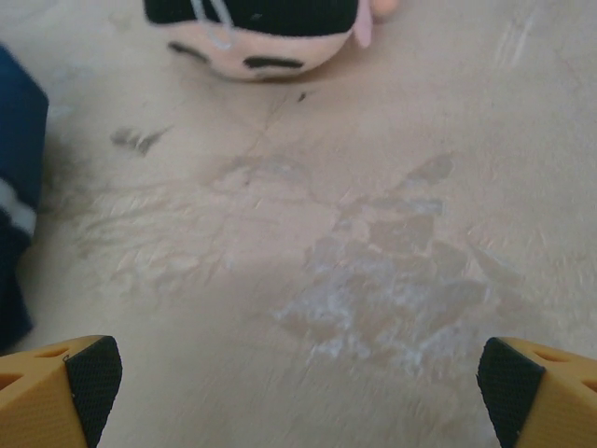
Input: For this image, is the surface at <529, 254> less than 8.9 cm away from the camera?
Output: no
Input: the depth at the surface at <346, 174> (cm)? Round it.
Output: 18 cm
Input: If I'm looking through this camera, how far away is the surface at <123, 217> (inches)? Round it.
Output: 7 in
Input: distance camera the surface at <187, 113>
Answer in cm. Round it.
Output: 21 cm
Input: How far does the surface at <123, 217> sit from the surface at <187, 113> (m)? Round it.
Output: 0.07 m
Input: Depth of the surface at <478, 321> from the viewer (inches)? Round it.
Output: 5 in
